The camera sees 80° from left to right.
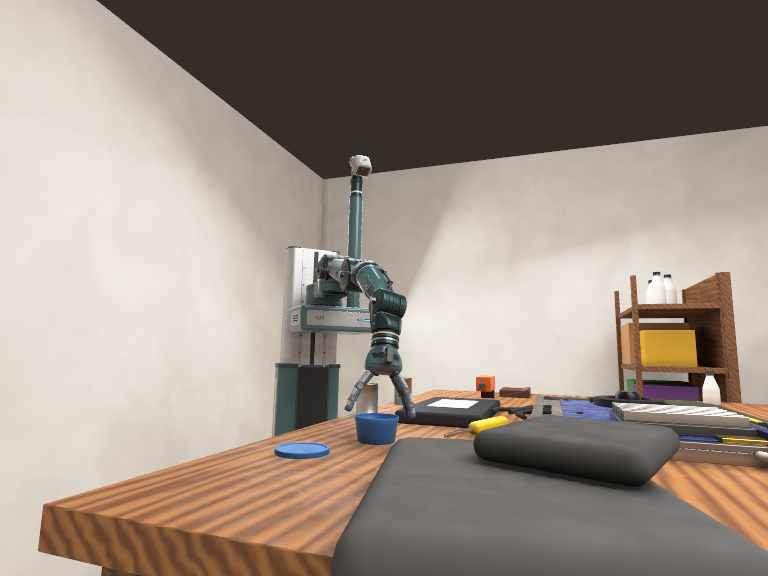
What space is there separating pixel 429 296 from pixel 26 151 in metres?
2.49

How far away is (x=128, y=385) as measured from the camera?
6.655 feet

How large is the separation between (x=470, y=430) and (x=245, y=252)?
221.0 centimetres

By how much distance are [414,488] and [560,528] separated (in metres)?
0.13

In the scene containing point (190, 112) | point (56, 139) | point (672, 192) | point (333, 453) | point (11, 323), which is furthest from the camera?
point (672, 192)

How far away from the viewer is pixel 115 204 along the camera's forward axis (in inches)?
78.48

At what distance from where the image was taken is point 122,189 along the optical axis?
2.03m

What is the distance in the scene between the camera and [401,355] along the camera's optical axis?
3.45 metres

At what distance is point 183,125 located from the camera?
2387 millimetres

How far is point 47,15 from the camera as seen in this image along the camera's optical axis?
1.74 meters

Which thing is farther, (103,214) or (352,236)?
(103,214)

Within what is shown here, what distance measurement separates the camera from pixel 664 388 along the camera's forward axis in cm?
225.4

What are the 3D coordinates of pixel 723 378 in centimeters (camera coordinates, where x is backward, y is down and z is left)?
(-214.1, 42.4, -159.0)

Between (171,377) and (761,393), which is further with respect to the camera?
(761,393)

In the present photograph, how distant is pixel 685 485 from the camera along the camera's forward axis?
2.082 feet

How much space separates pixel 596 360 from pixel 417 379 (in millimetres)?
1226

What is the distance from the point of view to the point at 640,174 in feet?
10.08

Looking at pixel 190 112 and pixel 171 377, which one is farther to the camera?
pixel 190 112

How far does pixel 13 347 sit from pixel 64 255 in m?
0.38

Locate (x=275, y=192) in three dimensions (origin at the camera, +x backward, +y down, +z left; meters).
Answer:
(-3.192, -0.667, 0.757)

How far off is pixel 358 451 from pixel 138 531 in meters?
0.41

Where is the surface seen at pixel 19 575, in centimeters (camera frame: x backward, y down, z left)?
(-159.2, 100.1, 127.0)

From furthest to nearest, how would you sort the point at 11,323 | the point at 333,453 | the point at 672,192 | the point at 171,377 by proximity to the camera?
the point at 672,192 → the point at 171,377 → the point at 11,323 → the point at 333,453
